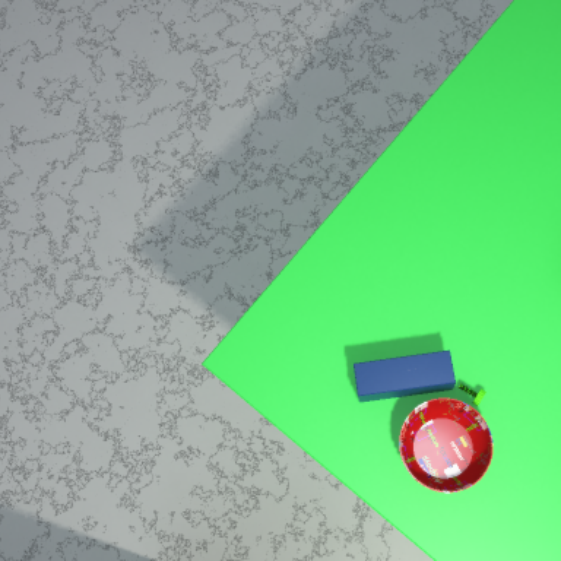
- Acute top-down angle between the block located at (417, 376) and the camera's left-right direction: 6°
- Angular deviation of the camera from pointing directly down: 20°
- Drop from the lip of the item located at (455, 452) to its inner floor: 1.6 inches
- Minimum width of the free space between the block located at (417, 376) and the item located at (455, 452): 0.6 inches
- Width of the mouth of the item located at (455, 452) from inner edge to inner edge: 3.8 inches
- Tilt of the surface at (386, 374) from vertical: 90°
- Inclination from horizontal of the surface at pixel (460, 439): 1°
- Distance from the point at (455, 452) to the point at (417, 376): 3.8 inches
